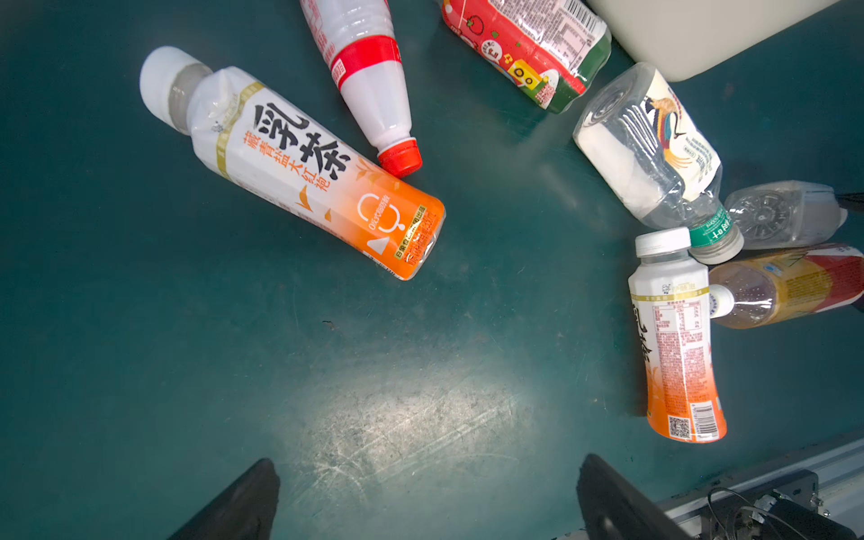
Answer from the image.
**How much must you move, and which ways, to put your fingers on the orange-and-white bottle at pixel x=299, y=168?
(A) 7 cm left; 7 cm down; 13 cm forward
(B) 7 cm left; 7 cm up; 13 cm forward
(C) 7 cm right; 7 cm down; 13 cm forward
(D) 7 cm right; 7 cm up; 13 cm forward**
B

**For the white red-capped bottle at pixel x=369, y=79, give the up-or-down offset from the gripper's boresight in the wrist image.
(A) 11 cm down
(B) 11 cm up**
B

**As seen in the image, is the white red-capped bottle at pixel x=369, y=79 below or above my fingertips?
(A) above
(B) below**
A

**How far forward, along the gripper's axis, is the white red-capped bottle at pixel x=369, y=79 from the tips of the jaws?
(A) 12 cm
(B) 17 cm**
B

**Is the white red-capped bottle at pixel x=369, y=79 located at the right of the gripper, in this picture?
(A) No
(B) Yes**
A

